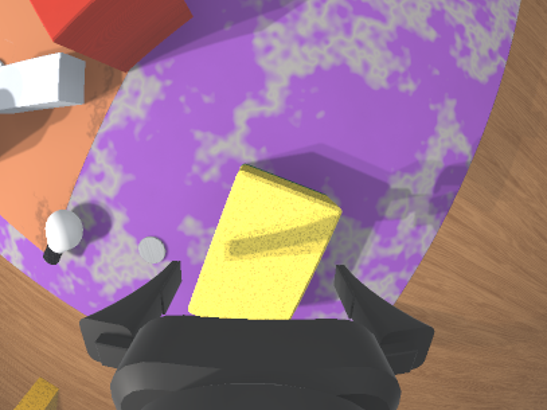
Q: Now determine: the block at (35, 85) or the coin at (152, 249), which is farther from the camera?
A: The coin.
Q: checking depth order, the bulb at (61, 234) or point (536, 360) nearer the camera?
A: The bulb at (61, 234).
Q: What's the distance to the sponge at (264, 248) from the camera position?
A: 0.17 metres.
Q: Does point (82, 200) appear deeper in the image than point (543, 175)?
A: No.
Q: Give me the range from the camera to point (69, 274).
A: 0.21 metres.
